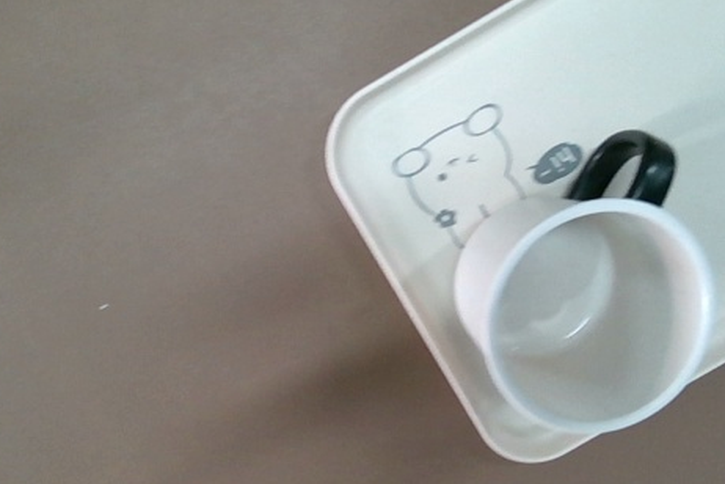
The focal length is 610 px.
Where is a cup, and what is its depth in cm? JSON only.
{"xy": [586, 289], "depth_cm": 32.5}
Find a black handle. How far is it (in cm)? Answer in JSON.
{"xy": [655, 173], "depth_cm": 24.0}
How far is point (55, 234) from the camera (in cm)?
29.5
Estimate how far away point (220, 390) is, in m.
0.32
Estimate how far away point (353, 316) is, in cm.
31.8
